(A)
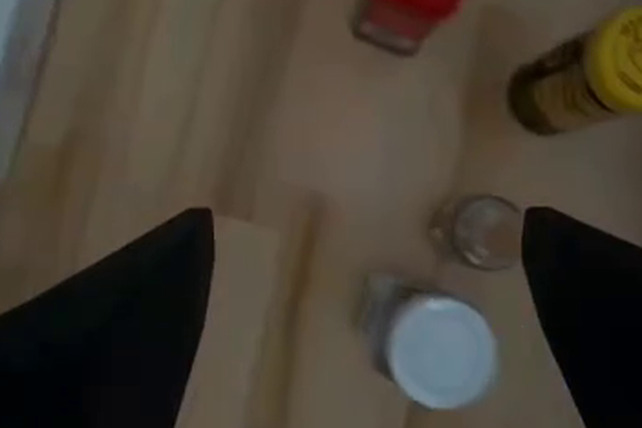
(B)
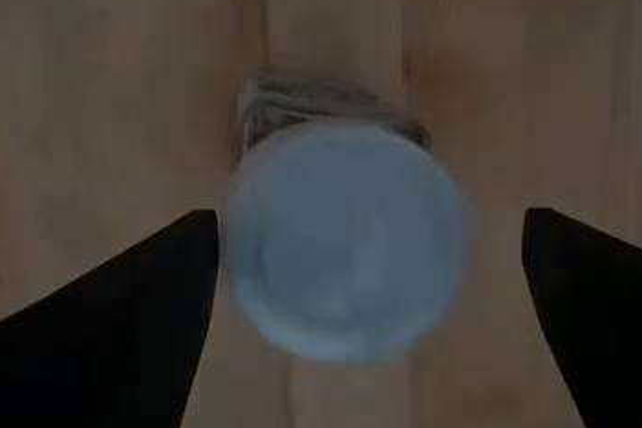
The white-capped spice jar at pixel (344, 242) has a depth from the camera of 10.9 centimetres.
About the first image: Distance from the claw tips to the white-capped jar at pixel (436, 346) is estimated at 16.0 centimetres.
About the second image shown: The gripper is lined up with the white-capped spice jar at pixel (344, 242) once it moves 0.6 centimetres left and 0.0 centimetres down.
